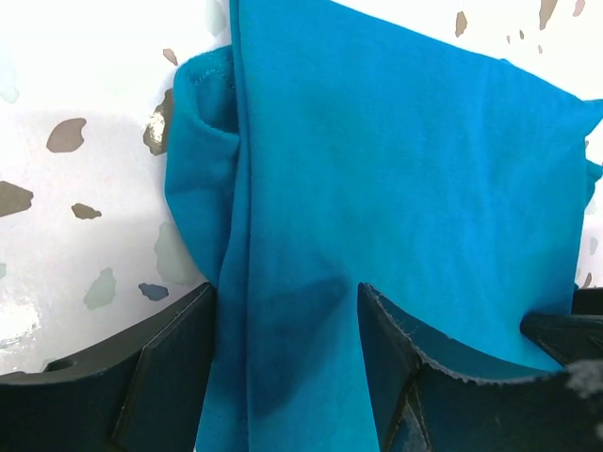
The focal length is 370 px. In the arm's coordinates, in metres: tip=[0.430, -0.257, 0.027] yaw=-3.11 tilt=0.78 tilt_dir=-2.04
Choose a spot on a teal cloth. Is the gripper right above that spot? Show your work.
Teal cloth: at (349, 150)
Spot straight below the gripper: (287, 289)
Gap right in the image ≈ 0.028 m
Gap up in the image ≈ 0.056 m
Image right, in the arm's axes = (cos(yaw), sin(yaw)) = (cos(-3.11), sin(-3.11)) = (-1.000, -0.032)
Image up, in the arm's axes = (-sin(yaw), cos(yaw)) = (0.032, -1.000)
Move = gap right * image right + gap up * image up = 0.028 * (-1.000, -0.032) + 0.056 * (0.032, -1.000) = (-0.026, -0.057) m
Goal = tip + move = (0.430, -0.257) + (-0.026, -0.057) = (0.404, -0.314) m
Length of the move = sqrt((-0.026)^2 + (-0.057)^2) = 0.063 m
Lined up (within 0.02 m)? 0.063 >= 0.02, so no
